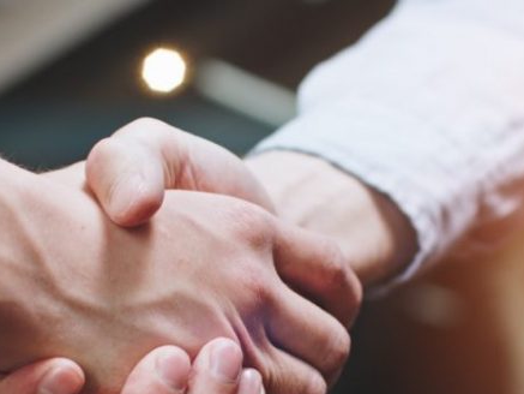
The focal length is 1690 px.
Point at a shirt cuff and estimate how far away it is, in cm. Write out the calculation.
Pixel: (385, 168)
Edges: (311, 111), (459, 231)
Span in pixels = √((459 − 311)² + (231 − 111)²) = 191 px
Actual span ≈ 7.5 cm
Distance = focal length × actual span ÷ span in pixels = 1690 × 7.5 ÷ 191 = 66.4 cm
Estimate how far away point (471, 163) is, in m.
0.676
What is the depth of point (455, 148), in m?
0.672
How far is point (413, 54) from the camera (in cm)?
69.2
